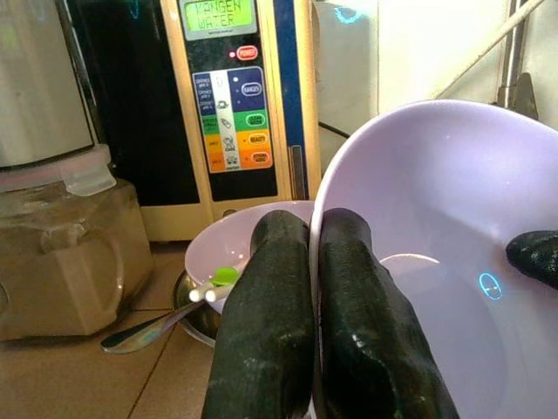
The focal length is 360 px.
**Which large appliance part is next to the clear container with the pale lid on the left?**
The machine with a lit display and a panel of coloured buttons is next to it.

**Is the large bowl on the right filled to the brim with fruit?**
No, there is no fruit in the large bowl.

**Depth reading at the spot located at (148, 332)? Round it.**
22 centimetres

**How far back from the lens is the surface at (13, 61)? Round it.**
23 centimetres

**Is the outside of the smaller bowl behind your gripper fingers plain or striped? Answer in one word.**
Plain

